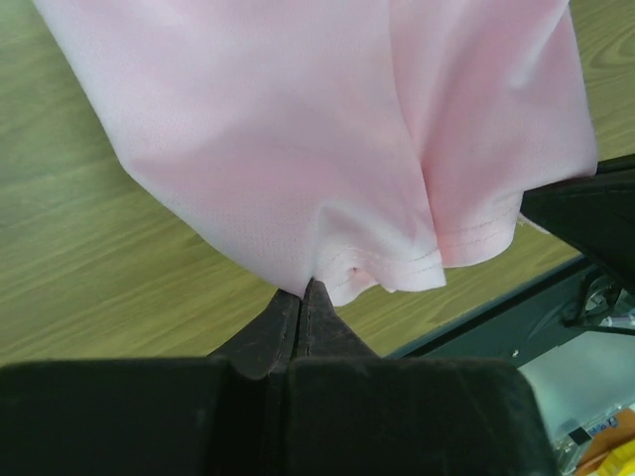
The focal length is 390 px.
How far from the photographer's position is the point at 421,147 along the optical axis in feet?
0.594

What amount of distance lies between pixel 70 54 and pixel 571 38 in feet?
0.598

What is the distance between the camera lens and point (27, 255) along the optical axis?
166mm

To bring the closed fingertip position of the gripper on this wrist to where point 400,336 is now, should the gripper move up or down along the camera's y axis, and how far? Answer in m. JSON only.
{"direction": "down", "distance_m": 0.060}

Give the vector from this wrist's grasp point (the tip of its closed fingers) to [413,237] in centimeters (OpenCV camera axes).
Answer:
(4.6, -1.9, 1.9)

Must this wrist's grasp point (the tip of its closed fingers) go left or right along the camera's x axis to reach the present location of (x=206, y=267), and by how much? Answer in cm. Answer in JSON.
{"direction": "left", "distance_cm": 5.4}

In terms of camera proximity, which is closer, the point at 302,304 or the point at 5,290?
the point at 302,304

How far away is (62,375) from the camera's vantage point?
0.033 metres

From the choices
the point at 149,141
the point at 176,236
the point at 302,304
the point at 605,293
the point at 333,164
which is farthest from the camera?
the point at 605,293

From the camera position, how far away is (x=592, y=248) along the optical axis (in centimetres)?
15.1

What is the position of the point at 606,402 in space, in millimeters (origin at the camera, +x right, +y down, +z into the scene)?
(525, 291, 704)

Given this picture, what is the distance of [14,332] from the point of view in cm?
18.4

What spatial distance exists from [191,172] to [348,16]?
3.50 inches

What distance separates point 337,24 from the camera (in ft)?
0.512

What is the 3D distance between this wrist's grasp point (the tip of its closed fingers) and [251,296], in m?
0.089

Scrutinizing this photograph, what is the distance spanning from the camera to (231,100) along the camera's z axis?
0.503 feet

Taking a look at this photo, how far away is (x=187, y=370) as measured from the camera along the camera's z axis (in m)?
0.033

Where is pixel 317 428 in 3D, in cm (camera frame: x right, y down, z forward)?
(0.0, 1.4, 3.0)

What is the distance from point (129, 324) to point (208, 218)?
0.100 m

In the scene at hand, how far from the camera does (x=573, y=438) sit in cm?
72.2

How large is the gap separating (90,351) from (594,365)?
0.637 m

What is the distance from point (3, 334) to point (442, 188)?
0.217 meters

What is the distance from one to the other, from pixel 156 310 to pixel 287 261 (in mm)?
107

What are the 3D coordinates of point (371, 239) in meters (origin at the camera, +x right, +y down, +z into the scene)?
(0.021, -0.002, 0.162)

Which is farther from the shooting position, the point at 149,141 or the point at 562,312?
the point at 562,312

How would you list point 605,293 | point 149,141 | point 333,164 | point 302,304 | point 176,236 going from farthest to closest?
point 605,293, point 176,236, point 333,164, point 149,141, point 302,304

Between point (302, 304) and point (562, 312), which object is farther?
point (562, 312)
